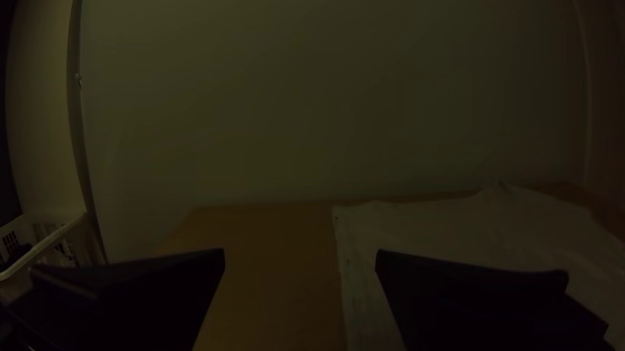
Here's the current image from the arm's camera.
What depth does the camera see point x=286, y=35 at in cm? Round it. ~49 centimeters
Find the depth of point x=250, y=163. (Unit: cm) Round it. ~56 centimeters
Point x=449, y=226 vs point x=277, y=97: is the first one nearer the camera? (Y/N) Y
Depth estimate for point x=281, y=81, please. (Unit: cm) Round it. ~52 centimeters
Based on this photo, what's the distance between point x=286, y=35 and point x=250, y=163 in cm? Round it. ~29 centimeters
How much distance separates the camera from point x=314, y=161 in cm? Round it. ~57 centimeters
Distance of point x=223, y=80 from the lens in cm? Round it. ~51 centimeters
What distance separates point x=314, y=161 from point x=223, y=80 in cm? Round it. ~27 centimeters
